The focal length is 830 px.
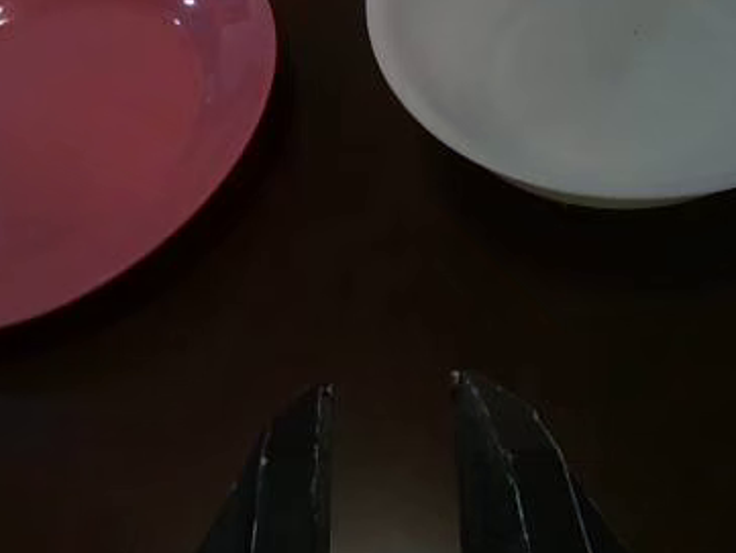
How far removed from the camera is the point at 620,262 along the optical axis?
0.251 metres

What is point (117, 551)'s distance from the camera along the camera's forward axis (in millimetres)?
228

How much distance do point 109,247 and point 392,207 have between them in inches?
3.70

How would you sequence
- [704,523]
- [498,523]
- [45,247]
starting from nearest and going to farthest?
[498,523] < [704,523] < [45,247]

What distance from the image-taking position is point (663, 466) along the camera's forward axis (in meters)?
0.218

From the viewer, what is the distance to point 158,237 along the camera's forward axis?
0.858 feet

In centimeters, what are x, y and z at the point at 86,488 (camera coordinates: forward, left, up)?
(23.9, 8.3, -6.2)

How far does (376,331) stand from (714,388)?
94 mm

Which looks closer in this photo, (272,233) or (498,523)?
(498,523)

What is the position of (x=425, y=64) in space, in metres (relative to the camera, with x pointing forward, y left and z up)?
(0.269, -0.018, 0.068)

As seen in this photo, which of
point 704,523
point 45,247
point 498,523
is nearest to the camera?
point 498,523

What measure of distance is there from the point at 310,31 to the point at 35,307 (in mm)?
152

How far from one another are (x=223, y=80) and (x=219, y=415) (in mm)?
132

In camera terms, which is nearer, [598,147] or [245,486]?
[245,486]

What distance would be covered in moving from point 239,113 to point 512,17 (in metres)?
0.102

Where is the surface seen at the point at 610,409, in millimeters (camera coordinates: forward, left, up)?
(227, -65, -36)

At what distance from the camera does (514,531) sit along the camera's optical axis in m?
0.079

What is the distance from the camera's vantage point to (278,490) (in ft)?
0.268

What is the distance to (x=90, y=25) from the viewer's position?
34.5 cm

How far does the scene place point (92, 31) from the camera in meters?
0.343

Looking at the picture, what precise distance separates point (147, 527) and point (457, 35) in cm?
18.7

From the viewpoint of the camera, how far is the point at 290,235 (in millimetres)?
274

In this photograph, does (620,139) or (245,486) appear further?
(620,139)
